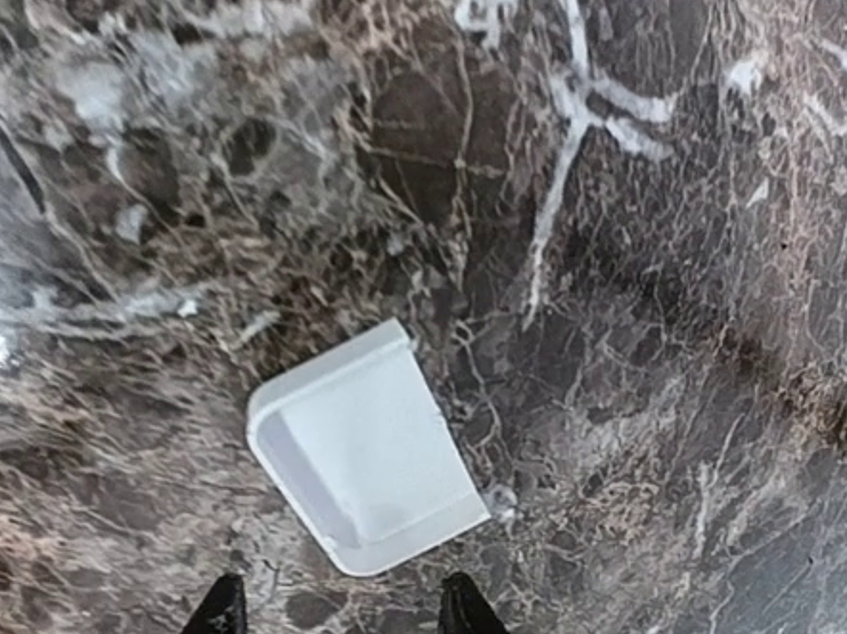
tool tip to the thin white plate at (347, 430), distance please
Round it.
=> 4 centimetres.
